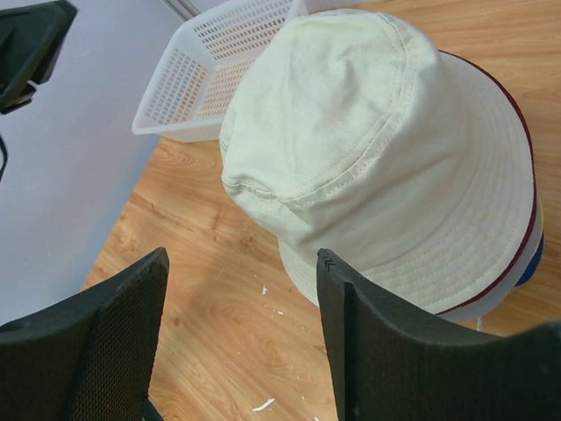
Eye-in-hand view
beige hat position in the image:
(381, 158)
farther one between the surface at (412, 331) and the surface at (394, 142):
The surface at (394, 142).
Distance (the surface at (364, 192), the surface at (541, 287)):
23.3 centimeters.
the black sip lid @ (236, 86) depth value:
Not found.
